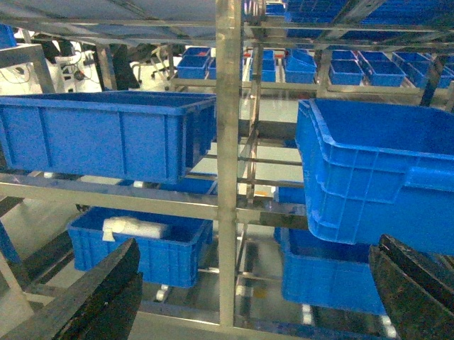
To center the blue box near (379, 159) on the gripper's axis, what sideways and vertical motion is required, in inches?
The gripper should go 7.4 in right and 4.2 in down.
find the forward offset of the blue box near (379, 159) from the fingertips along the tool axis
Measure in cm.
About 26.7 cm, forward only.
